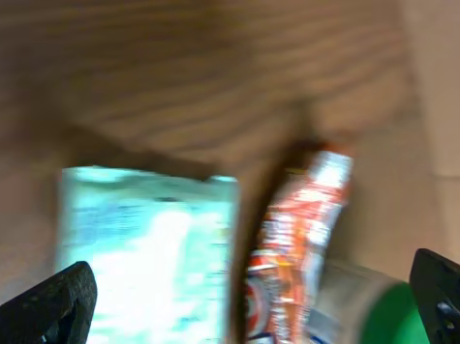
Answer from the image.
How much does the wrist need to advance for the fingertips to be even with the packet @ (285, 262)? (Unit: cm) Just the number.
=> 7.6
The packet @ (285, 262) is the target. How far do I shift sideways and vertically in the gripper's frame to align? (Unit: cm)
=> right by 2.4, down by 5.8
